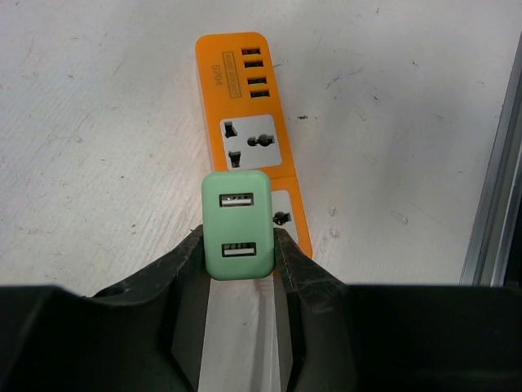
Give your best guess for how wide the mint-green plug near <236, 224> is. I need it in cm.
2.6 cm.
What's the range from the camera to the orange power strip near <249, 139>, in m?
0.200 m.
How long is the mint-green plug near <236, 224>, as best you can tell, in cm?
4.0 cm.
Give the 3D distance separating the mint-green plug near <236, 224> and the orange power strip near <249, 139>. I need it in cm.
9.6 cm.
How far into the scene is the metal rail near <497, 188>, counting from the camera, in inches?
10.0 in.
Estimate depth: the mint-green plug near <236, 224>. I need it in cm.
11.6 cm.
